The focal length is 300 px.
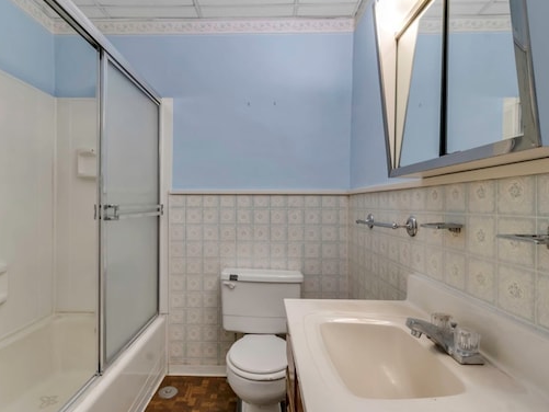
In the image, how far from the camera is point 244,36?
1979mm

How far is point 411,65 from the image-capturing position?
1107 millimetres

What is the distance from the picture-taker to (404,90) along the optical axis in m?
1.14

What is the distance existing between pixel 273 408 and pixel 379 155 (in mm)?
1390

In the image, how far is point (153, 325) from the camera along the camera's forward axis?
5.74ft

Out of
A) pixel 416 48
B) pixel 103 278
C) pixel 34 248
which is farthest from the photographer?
pixel 34 248

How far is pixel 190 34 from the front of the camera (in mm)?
1975

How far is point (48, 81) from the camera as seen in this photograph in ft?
6.03

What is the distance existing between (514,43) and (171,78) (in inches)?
73.8

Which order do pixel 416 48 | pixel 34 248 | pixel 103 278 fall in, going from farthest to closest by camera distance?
1. pixel 34 248
2. pixel 103 278
3. pixel 416 48

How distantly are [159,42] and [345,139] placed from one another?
4.52ft

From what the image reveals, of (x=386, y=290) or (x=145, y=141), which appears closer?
(x=386, y=290)

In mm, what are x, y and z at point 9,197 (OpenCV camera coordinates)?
(-1442, -44, 1537)

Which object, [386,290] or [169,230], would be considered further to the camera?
[169,230]

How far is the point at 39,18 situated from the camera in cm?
179

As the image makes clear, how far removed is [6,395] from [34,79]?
5.71ft

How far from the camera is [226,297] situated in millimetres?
1758

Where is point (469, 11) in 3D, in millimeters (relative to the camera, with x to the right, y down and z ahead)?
(507, -508, 854)

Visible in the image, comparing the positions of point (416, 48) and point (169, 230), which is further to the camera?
point (169, 230)

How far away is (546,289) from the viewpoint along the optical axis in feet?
2.09

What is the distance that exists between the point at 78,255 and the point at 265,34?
6.16 feet

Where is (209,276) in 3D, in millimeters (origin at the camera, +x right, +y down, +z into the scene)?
(-422, 458, 1909)

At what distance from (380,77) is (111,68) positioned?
1.21 m
